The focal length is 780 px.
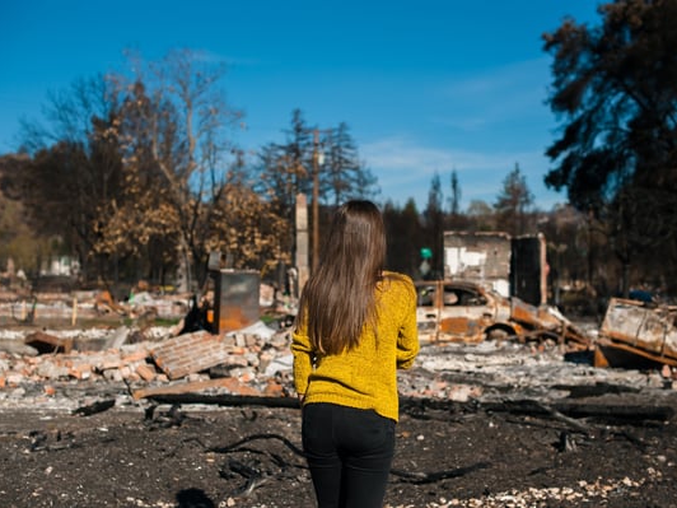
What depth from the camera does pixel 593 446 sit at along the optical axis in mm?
7359

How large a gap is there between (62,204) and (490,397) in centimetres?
4243

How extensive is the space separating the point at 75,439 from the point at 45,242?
6609 cm

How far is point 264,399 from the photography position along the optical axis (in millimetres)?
9194

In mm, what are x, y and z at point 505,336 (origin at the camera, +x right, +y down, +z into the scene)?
(3638, 1798, 16897)

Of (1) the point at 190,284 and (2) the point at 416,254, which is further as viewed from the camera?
(2) the point at 416,254

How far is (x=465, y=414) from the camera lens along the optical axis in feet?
28.4

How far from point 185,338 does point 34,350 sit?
3.59 m

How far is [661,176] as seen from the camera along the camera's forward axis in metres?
30.1

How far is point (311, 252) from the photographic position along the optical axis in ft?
123

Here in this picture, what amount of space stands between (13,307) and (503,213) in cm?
4266

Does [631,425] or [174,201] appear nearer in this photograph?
[631,425]

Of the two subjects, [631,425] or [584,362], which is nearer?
[631,425]

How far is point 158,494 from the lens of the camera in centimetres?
571

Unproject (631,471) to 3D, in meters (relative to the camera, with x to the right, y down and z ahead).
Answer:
(2.47, 1.83, 6.54)

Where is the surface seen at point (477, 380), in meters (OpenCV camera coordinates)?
(2.21, 2.00, 12.32)

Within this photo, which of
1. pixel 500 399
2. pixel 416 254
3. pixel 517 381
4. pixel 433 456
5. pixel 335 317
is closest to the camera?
pixel 335 317

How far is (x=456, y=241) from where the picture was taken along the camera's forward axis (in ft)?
91.1

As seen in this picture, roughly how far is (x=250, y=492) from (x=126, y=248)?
125ft

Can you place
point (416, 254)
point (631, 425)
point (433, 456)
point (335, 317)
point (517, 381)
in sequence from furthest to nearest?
point (416, 254) > point (517, 381) > point (631, 425) > point (433, 456) > point (335, 317)

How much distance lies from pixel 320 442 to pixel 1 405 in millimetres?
7960

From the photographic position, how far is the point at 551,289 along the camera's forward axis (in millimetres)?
38580

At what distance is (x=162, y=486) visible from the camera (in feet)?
19.3
